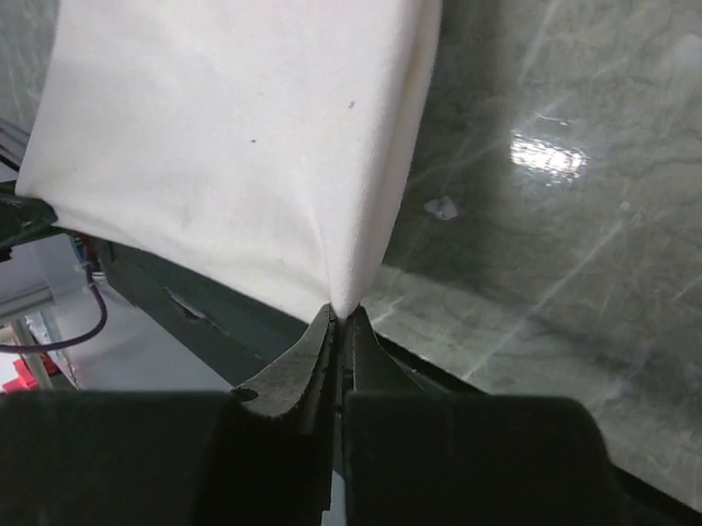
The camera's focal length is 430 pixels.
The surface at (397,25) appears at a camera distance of 5.0 in.
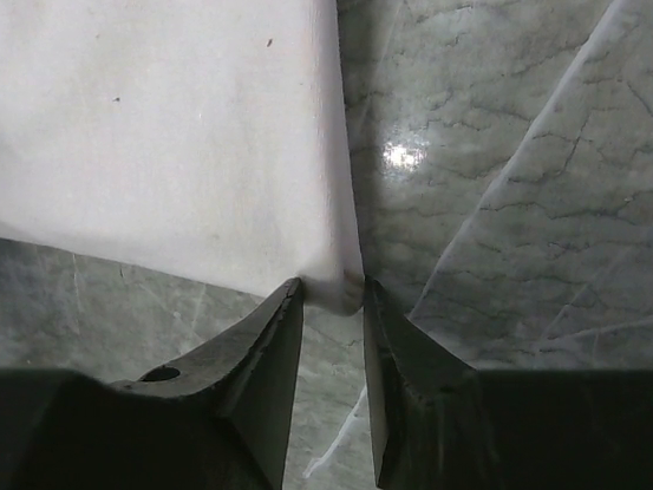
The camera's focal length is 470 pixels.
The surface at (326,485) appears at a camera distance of 8.3 in.
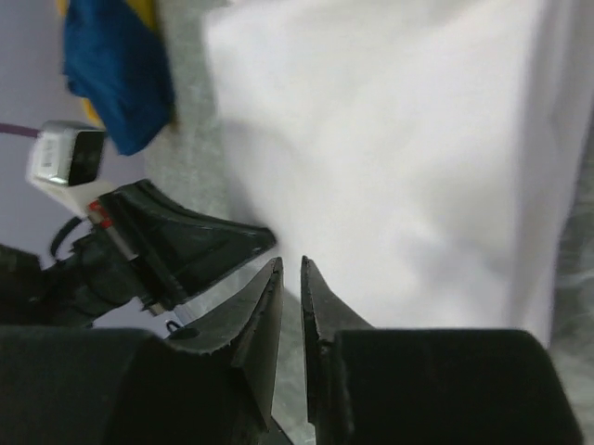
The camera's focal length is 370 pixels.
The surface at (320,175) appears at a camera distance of 9.1 in.
